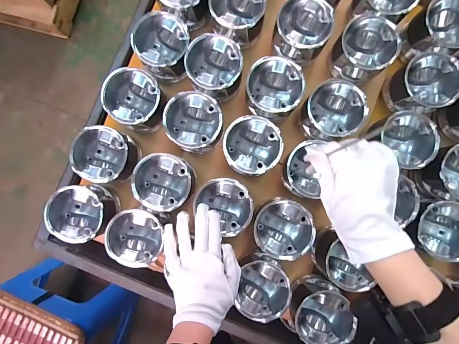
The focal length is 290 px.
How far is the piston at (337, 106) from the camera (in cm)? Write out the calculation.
Edge pixels: (300, 110), (368, 110)
Real size ≈ 11.6 cm
Apparent size = 368 - 300 = 68 px
Distance = focal length * real size / apparent size = 290 * 11.6 / 68 = 49.5 cm
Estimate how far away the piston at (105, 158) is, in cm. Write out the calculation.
Edge pixels: (69, 155), (141, 155)
Real size ≈ 12.5 cm
Apparent size = 141 - 69 = 72 px
Distance = focal length * real size / apparent size = 290 * 12.5 / 72 = 50.3 cm
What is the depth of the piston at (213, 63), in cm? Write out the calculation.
Edge pixels: (218, 34), (219, 102)
Real size ≈ 11.8 cm
Apparent size = sqrt((219 - 218)^2 + (102 - 34)^2) = 68 px
Distance = focal length * real size / apparent size = 290 * 11.8 / 68 = 50.3 cm
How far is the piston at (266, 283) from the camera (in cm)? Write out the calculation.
Edge pixels: (262, 252), (262, 323)
Real size ≈ 11.8 cm
Apparent size = 323 - 252 = 71 px
Distance = focal length * real size / apparent size = 290 * 11.8 / 71 = 48.2 cm
